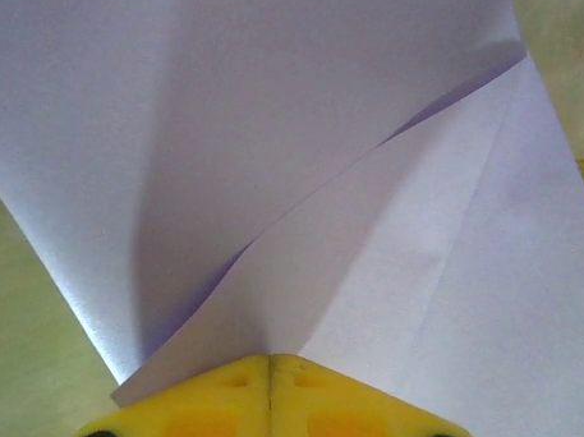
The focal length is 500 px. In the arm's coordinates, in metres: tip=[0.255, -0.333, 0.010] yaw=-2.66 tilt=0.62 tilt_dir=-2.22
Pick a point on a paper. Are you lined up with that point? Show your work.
Paper: pixel (240, 78)
Going straight down, the gripper lands at: (270, 349)
Error right in the image ~ -0.008 m
Error up in the image ~ 0.051 m
Image right, in the arm's axes = (cos(yaw), sin(yaw)) = (cos(-2.66), sin(-2.66)) = (-0.886, -0.463)
Image up, in the arm's axes = (-sin(yaw), cos(yaw)) = (0.463, -0.886)
Move = error right * image right + error up * image up = -0.008 * (-0.886, -0.463) + 0.051 * (0.463, -0.886) = (0.031, -0.041) m
Target = tip + move = (0.255, -0.333) + (0.031, -0.041) = (0.286, -0.374) m
Length of the move = sqrt(0.031**2 + (-0.041)**2) = 0.051 m
Lined up (within 0.02 m)? 0.051 >= 0.02, so no
